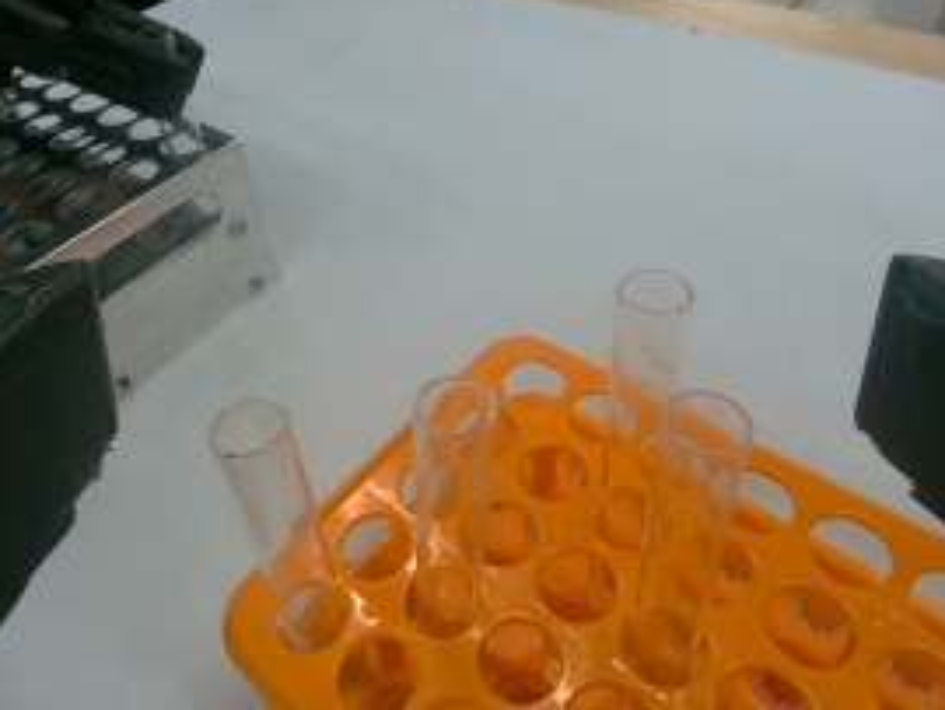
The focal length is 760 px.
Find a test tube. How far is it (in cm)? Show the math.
Location: (253, 438)
Edge pixels: (252, 533), (311, 513)
Size in the image = √((311 − 252)² + (533 − 513)²) = 62 px
True size ≈ 1.2 cm
Distance = focal length × true size / size in the image = 760 × 1.2 / 62 = 14.7 cm
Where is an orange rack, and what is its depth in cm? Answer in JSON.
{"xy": [866, 613], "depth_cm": 16.4}
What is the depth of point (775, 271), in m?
0.32
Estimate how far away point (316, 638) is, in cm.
17.3
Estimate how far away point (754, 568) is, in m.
0.17
